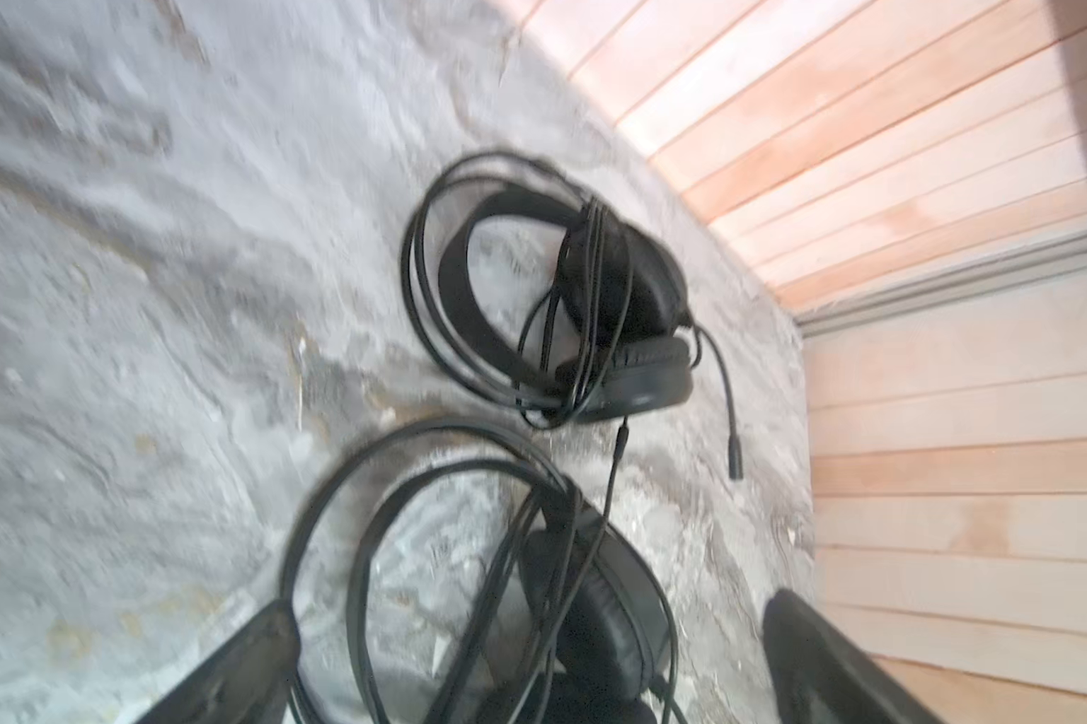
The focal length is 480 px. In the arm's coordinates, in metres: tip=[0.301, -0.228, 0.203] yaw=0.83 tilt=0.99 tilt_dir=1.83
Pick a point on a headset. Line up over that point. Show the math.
Headset: at (621, 293)
Where the gripper would land: (270, 560)
Gap right in the picture ~ 0.177 m
Gap up in the picture ~ 0.155 m
Picture right, in the arm's axes = (cos(yaw), sin(yaw)) = (cos(0.83), sin(0.83)) = (0.675, 0.738)
Picture up, in the arm's axes = (-sin(yaw), cos(yaw)) = (-0.738, 0.675)
Move = gap right * picture right + gap up * picture up = 0.177 * (0.675, 0.738) + 0.155 * (-0.738, 0.675) = (0.005, 0.235) m
Target = tip + move = (0.301, -0.228) + (0.005, 0.235) = (0.306, 0.007) m
Length of the move = sqrt(0.005**2 + 0.235**2) = 0.235 m
Already lined up (within 0.02 m)? 0.235 >= 0.02, so no
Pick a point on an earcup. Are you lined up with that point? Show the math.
Earcup: at (650, 382)
Where the gripper would land: (270, 560)
Gap right in the picture ~ 0.194 m
Gap up in the picture ~ 0.098 m
Picture right, in the arm's axes = (cos(yaw), sin(yaw)) = (cos(0.83), sin(0.83)) = (0.675, 0.738)
Picture up, in the arm's axes = (-sin(yaw), cos(yaw)) = (-0.738, 0.675)
Move = gap right * picture right + gap up * picture up = 0.194 * (0.675, 0.738) + 0.098 * (-0.738, 0.675) = (0.059, 0.209) m
Target = tip + move = (0.301, -0.228) + (0.059, 0.209) = (0.360, -0.019) m
Length of the move = sqrt(0.059**2 + 0.209**2) = 0.217 m
Lined up (within 0.02 m)? 0.217 >= 0.02, so no
